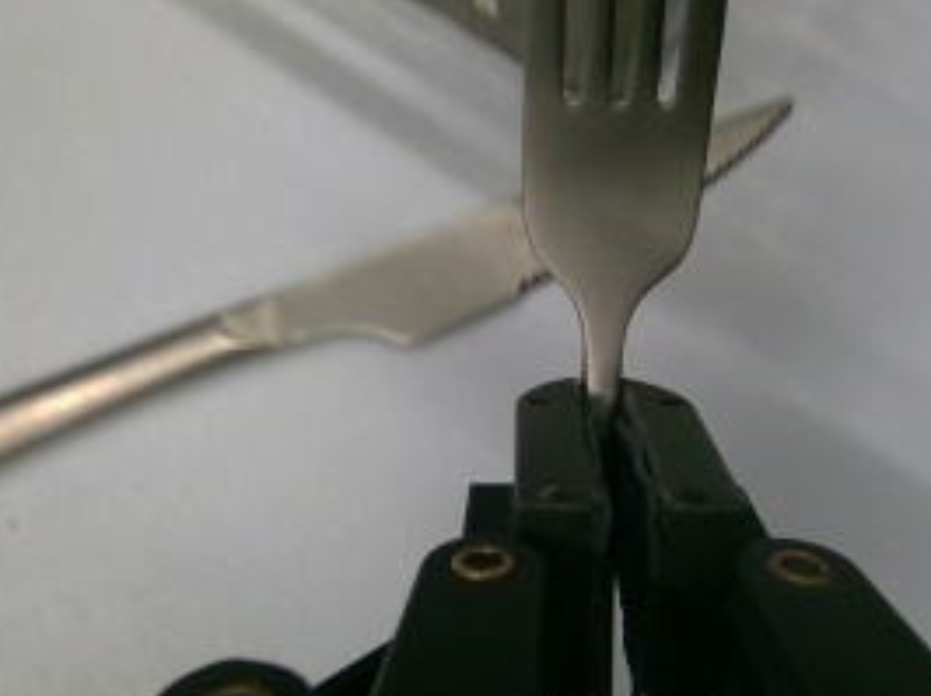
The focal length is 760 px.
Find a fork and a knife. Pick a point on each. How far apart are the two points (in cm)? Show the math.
Fork: pixel (610, 138), depth ≈ 9.7 cm
Knife: pixel (453, 274), depth ≈ 15.9 cm
Difference in the image plane ≈ 2.7 cm
Depth difference = 15.9 − 9.7 = 6.2 cm
Total distance = √(difference in the image plane² + depth difference²) = √(2.7² + 6.2²) = 6.8 cm
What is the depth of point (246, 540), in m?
0.153
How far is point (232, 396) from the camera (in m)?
0.159
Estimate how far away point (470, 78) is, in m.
0.169
